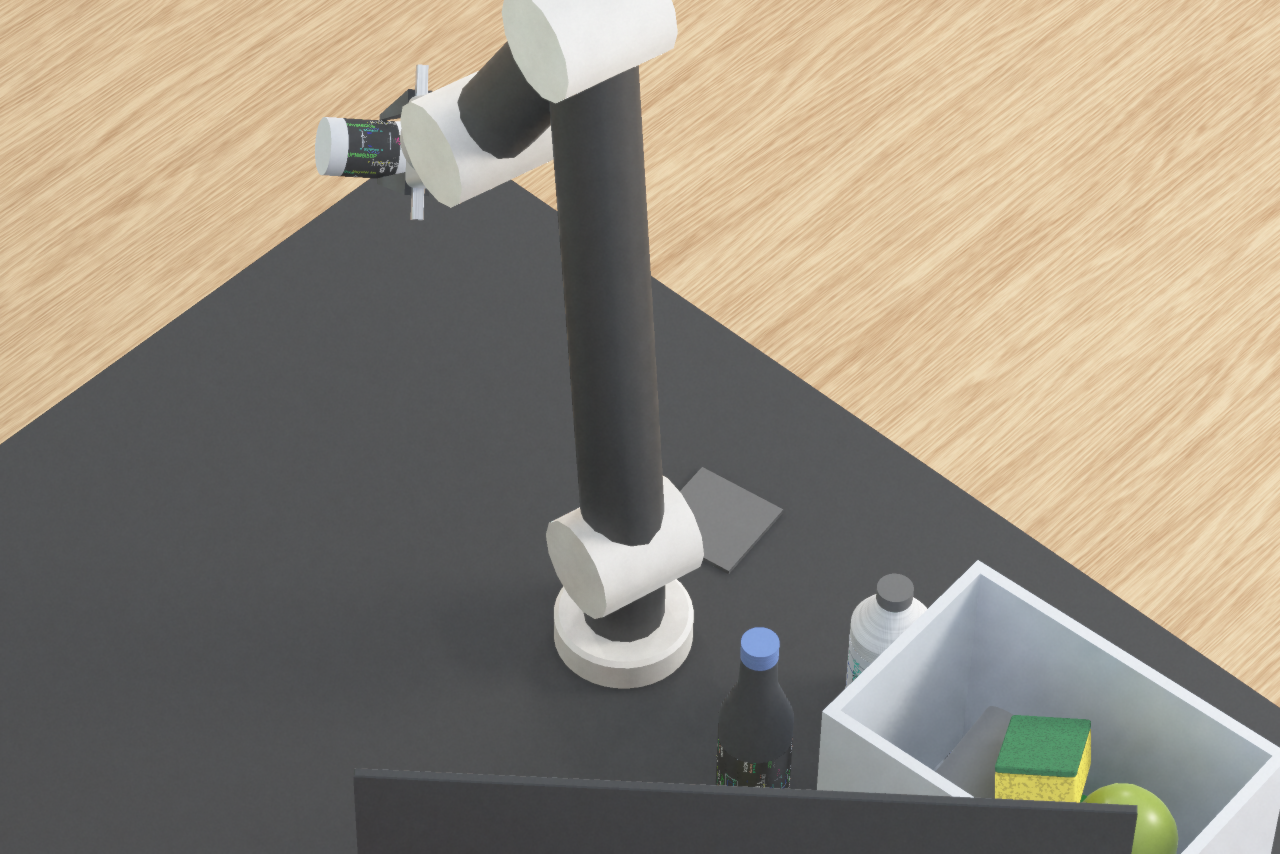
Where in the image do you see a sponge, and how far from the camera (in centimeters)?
(1044,759), 343.8 centimeters

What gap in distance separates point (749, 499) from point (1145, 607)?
2.874 ft

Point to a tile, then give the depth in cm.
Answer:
(727, 518), 386.7 cm

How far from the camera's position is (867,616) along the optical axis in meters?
3.642

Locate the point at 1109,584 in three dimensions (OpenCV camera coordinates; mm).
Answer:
(488, 164, 4655)

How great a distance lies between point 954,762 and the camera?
3.525m

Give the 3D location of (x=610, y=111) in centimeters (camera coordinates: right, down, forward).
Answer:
(-2.2, -23.5, 333.6)

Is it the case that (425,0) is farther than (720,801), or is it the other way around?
(425,0)

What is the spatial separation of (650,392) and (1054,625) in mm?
368

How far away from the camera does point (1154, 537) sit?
15.415 feet

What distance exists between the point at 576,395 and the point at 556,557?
7.82 inches

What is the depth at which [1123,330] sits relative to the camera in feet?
16.060

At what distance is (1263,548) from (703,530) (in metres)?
1.027

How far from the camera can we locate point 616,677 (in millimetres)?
3732

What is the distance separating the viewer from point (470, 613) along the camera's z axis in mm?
3799

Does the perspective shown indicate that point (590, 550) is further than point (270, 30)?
No

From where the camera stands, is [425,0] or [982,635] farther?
[425,0]

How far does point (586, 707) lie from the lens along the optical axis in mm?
3733

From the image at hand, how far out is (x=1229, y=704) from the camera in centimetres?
374.5
